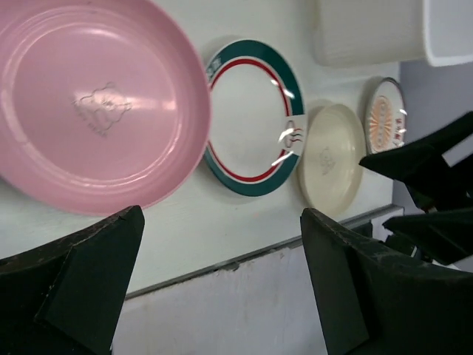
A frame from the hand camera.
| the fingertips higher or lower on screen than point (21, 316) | Higher. |
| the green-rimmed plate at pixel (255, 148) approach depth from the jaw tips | 21 cm. |
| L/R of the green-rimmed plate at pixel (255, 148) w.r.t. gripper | Right. |
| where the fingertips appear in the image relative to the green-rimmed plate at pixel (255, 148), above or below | Below. |
